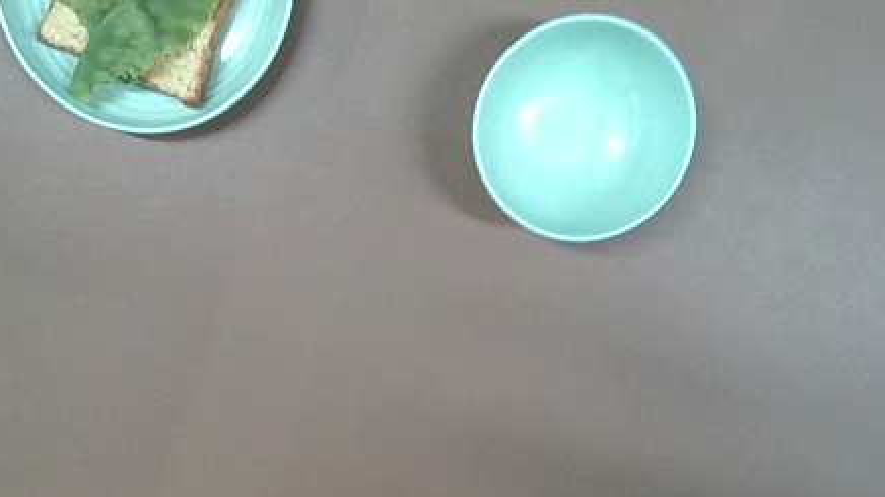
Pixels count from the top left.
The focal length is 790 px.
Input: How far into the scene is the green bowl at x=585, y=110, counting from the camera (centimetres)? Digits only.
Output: 51.5
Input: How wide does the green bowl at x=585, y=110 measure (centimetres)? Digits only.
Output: 13.3
